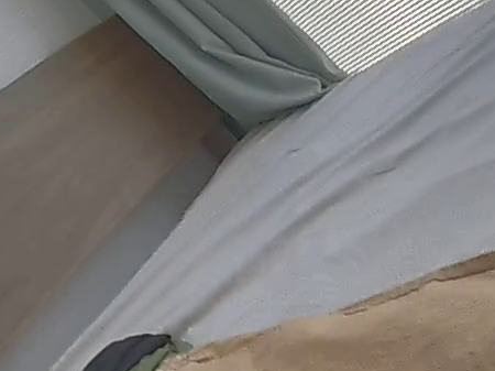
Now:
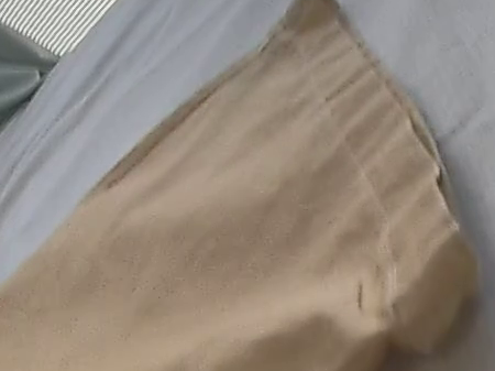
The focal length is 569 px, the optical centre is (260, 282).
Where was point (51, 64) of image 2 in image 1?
[335, 79]
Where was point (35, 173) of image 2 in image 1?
[336, 202]
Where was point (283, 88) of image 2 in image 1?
out of view
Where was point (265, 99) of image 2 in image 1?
out of view
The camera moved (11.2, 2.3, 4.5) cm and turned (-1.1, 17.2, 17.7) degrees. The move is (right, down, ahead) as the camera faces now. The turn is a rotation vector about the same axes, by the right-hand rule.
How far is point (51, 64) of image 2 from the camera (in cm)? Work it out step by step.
Match in image 1: (335, 79)
Lens distortion: too large to triangulate
Depth by eye ≈ 120.6 cm
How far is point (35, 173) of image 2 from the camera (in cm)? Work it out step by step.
Match in image 1: (336, 202)
Lens distortion: too large to triangulate
Depth by eye ≈ 61.9 cm
